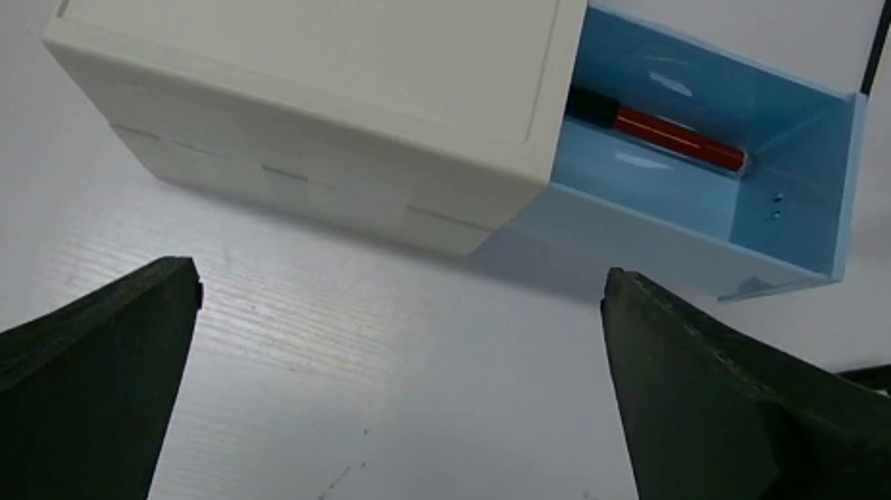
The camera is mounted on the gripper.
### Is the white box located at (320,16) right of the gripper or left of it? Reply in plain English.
Left, that's it.

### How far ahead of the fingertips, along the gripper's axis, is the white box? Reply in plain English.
Looks like 4.8 inches.

